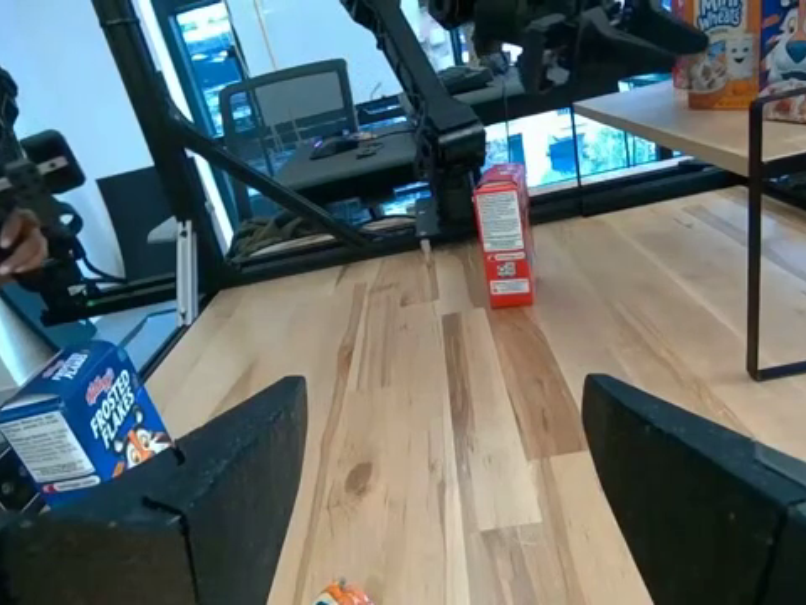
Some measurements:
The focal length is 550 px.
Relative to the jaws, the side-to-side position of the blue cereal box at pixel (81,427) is 18.7cm left.
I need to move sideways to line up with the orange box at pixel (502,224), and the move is 8.2cm right.
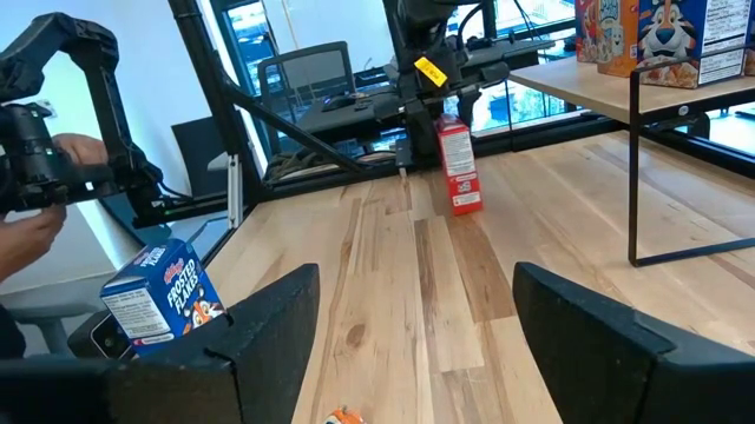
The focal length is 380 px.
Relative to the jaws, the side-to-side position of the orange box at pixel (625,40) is 24.7cm right.
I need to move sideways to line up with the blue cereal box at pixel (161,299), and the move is 18.7cm left.
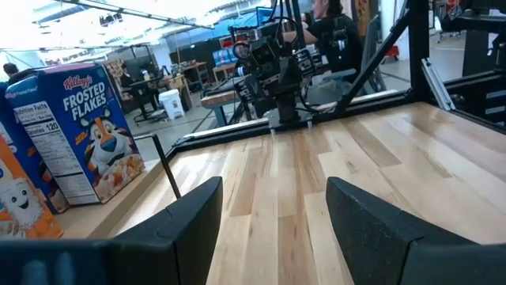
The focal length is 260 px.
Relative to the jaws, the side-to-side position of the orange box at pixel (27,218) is 16.7cm left.
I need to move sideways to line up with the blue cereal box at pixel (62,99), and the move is 17.1cm left.
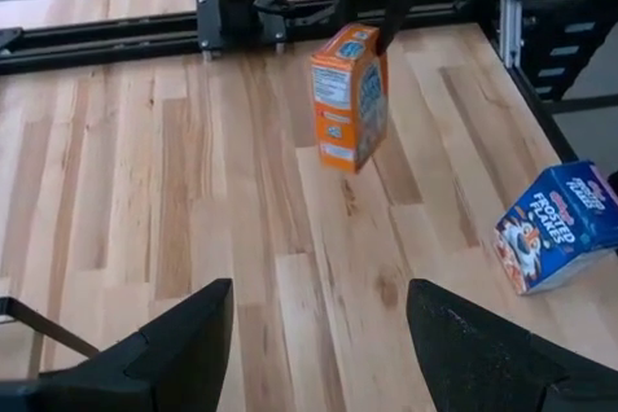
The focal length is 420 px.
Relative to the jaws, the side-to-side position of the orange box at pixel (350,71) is 3.9cm right.
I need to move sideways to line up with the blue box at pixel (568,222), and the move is 21.8cm right.
